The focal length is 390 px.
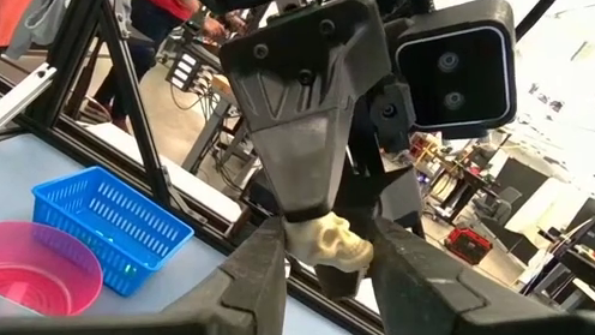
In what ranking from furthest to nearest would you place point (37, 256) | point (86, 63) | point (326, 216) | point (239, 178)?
point (239, 178) > point (86, 63) > point (37, 256) > point (326, 216)

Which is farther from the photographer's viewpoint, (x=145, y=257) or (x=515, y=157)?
(x=515, y=157)

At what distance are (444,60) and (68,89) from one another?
1.876 feet

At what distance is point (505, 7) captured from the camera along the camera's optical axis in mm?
164

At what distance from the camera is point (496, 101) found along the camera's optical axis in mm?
171

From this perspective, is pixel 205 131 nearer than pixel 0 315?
No

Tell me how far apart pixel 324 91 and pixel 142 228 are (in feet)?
1.412

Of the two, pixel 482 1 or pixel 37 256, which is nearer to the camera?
pixel 482 1

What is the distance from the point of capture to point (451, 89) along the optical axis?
175 millimetres

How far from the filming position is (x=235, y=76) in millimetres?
144

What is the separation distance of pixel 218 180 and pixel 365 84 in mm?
2599

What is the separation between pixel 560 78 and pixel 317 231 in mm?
5155

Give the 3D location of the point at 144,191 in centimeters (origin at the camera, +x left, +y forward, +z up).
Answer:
(23.4, 58.8, -3.7)

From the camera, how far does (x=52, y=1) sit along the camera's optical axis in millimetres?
1753

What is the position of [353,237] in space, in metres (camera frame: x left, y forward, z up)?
(-0.015, 0.103, -0.018)

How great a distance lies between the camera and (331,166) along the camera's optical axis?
0.106 m

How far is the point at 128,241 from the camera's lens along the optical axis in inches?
19.04

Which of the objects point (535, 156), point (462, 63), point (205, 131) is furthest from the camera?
point (535, 156)

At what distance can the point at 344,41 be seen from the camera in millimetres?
136

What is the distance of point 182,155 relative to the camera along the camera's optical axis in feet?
7.451

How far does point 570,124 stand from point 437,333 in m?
5.109

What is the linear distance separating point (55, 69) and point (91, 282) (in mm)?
347

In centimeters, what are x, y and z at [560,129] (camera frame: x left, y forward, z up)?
(-284.9, 428.2, 41.4)
